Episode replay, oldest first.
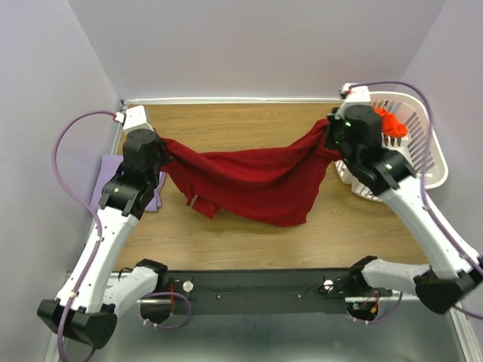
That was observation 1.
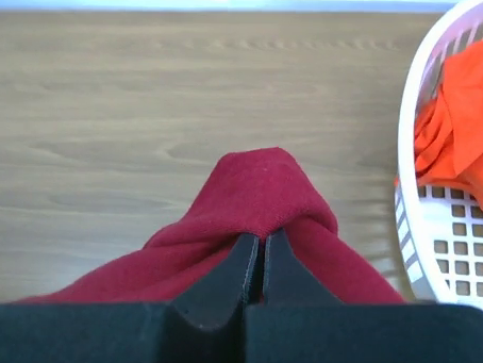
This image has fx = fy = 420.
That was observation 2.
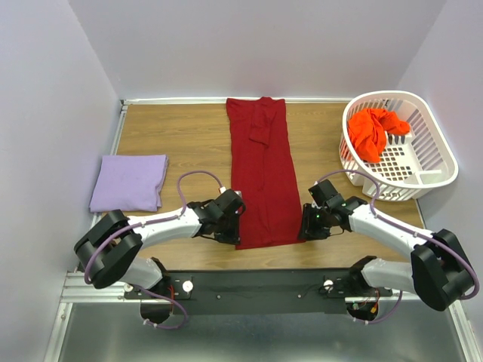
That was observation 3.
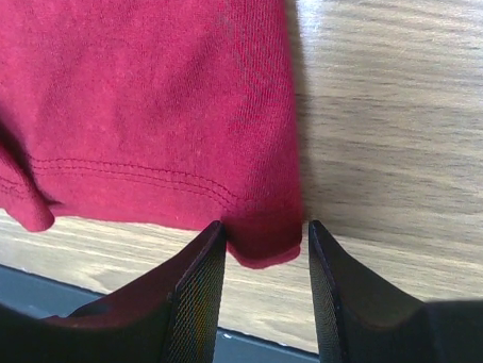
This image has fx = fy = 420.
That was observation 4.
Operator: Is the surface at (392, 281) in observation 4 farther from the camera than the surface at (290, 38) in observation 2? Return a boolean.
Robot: false
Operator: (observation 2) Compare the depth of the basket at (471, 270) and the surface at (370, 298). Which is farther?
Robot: basket at (471, 270)
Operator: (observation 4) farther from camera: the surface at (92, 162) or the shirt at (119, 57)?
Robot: surface at (92, 162)
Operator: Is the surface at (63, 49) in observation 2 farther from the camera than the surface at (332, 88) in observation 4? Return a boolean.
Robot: true
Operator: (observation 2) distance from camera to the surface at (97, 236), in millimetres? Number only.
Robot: 512
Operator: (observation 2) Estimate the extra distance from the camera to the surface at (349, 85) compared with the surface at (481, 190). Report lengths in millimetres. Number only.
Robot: 134
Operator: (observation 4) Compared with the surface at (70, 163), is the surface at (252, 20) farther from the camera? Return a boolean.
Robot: false
